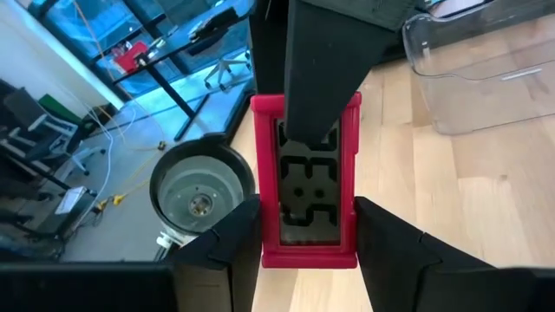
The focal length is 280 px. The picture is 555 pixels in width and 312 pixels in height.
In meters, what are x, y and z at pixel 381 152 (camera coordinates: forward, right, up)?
(0.417, 0.151, 0.009)

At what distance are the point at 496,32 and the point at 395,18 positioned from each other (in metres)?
0.55

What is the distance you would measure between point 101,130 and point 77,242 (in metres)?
2.52

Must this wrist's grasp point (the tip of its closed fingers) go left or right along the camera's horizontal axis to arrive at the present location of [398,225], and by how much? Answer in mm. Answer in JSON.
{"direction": "right", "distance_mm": 23}

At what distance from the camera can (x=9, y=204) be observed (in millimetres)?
2830

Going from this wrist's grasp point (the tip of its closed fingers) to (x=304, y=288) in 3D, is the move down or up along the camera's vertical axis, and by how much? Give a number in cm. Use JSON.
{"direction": "down", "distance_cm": 13.6}

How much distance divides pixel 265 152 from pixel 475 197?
313mm

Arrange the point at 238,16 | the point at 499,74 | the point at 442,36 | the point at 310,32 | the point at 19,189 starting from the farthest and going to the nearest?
1. the point at 19,189
2. the point at 238,16
3. the point at 442,36
4. the point at 499,74
5. the point at 310,32

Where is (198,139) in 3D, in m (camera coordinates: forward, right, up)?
(0.324, -0.095, 0.022)

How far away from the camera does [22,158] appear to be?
2788mm

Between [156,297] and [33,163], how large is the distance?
394.0 centimetres

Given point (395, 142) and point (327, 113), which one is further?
point (395, 142)

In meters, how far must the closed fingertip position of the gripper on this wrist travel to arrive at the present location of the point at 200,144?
0.24

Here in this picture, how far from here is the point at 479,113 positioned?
14.86 inches

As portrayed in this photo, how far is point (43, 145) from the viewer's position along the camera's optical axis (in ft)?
11.42

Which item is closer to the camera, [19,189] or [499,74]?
[499,74]

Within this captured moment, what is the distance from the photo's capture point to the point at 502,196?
29.7 cm

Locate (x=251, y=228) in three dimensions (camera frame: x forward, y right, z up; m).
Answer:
(0.078, -0.008, -0.019)

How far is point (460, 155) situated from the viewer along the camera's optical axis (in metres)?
0.35

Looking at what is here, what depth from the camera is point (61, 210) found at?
9.297ft

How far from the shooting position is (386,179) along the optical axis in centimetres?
38.2

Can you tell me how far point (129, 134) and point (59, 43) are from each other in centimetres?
194.7

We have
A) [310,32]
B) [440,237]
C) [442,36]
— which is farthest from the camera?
[442,36]

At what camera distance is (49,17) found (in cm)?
396.9

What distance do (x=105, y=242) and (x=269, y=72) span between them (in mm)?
2688

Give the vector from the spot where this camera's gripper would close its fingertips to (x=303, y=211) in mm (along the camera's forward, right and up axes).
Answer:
(-9, -2, 0)

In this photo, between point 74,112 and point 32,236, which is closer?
point 32,236
